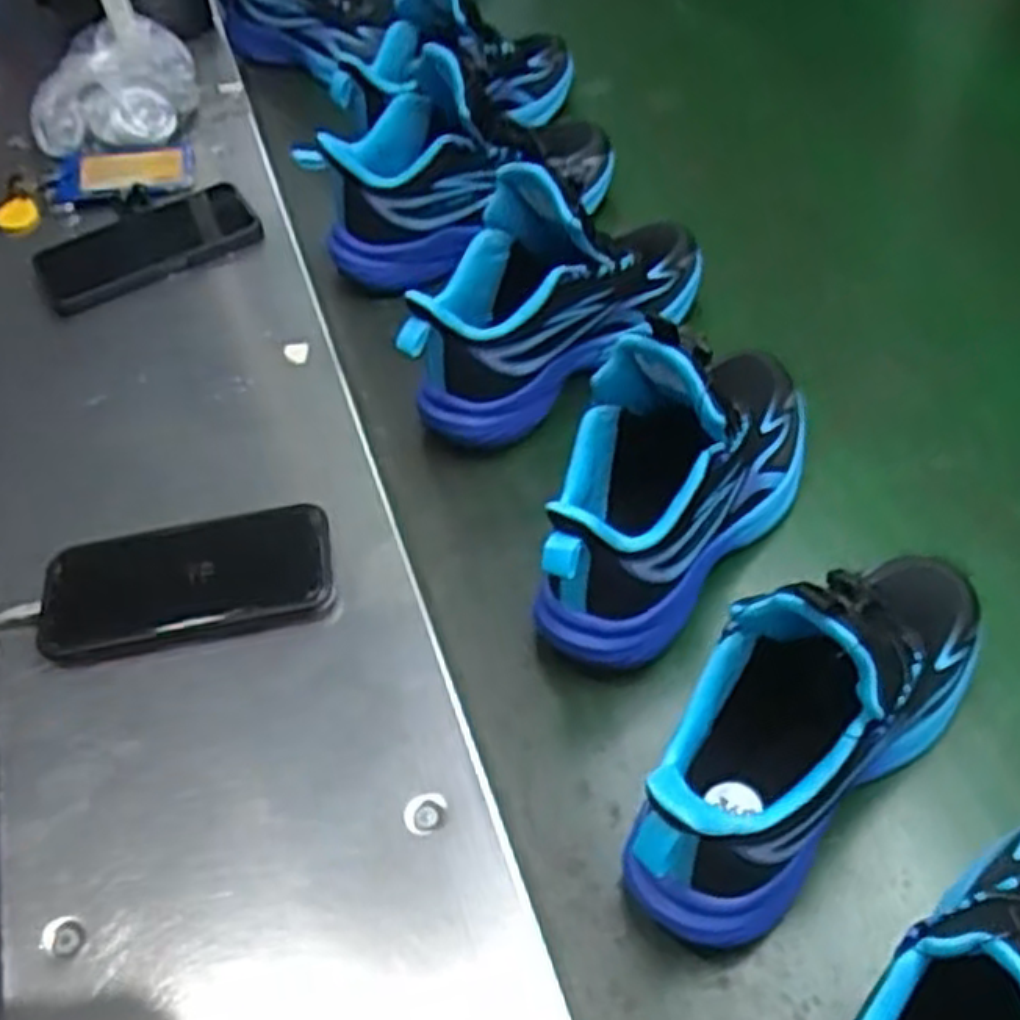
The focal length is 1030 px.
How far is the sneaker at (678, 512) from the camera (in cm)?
56.2
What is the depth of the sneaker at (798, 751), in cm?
46.1
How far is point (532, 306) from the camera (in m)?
0.618
